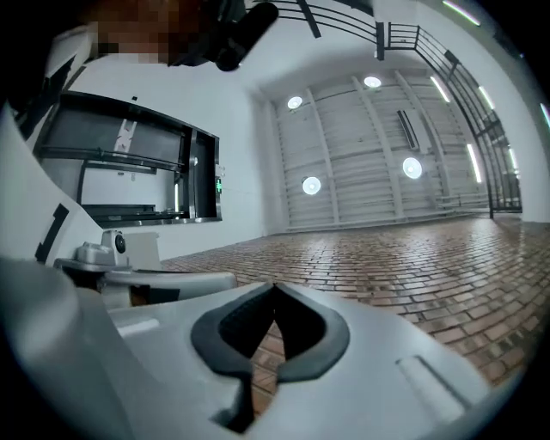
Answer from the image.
How far is the point at <324, 164> from where the picture was taken? Use feet.

12.6

depth from camera for the point at <180, 116>
Use feet.

6.1

Give me the range from the camera to the point at <268, 180>. Use feet.

14.1

distance camera the point at <370, 203>
Use feet.

10.7

Is the point at <314, 206> at less than 20 ft from the camera?

yep

The point at <278, 100>: more than 9 ft from the lens or not?

yep

What's the range from the camera to the point at <165, 199>? Use feet.

6.0

